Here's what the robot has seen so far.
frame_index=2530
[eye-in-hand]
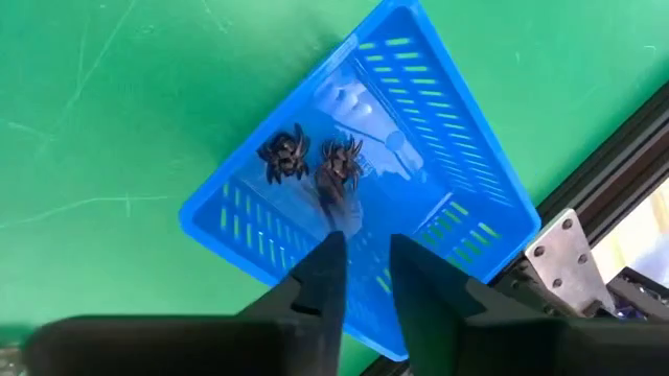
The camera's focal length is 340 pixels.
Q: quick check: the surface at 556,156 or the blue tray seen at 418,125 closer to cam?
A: The blue tray seen at 418,125.
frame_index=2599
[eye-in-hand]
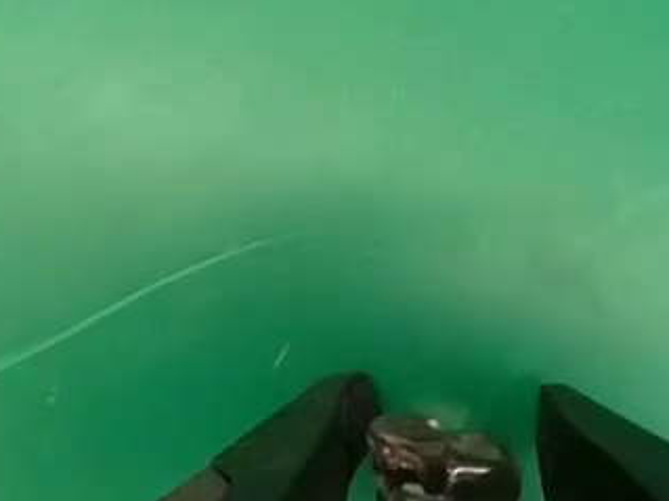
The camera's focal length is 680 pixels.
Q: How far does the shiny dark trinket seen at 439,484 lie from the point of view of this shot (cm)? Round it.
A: 9 centimetres.
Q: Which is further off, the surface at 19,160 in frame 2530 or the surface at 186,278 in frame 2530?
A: The surface at 186,278 in frame 2530.
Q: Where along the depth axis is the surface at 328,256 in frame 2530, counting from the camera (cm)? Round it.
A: 8 centimetres.
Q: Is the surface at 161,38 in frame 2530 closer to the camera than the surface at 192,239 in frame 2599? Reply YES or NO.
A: NO.
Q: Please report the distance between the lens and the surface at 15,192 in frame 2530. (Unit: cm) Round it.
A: 14 centimetres.
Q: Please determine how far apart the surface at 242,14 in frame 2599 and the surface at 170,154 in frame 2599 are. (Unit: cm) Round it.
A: 2 centimetres.
